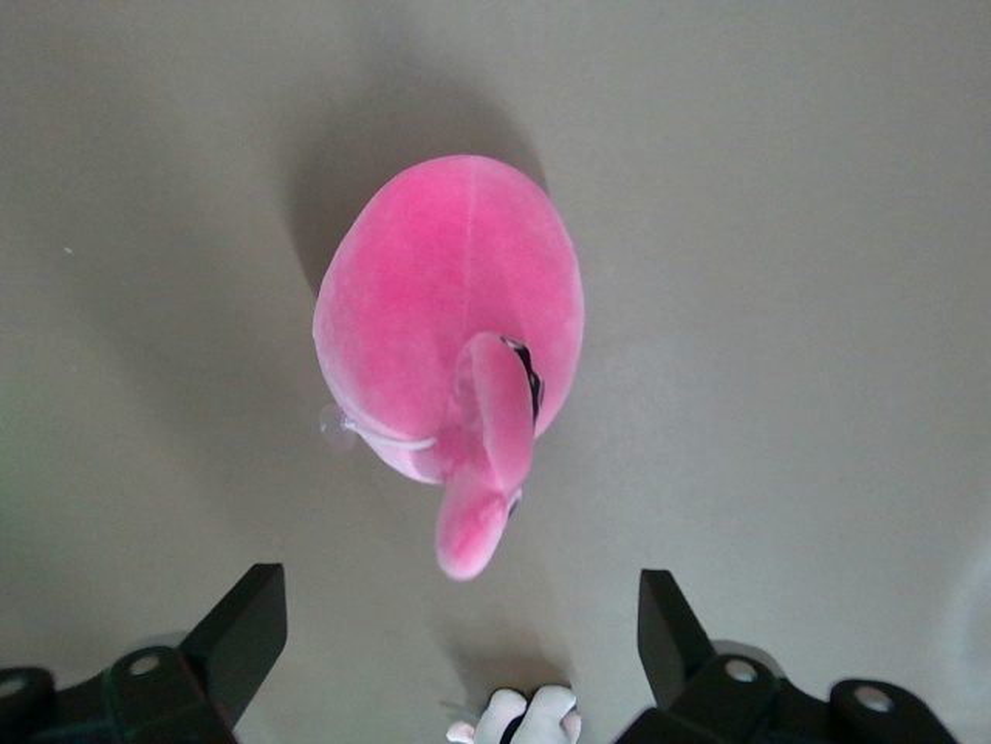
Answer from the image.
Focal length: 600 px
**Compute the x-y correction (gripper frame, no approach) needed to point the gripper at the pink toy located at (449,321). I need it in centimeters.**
1.2 centimeters to the left; 7.8 centimeters up.

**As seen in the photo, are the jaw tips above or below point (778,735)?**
Above.

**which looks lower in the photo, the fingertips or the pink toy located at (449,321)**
The fingertips.

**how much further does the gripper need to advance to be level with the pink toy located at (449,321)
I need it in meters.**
0.109 meters.

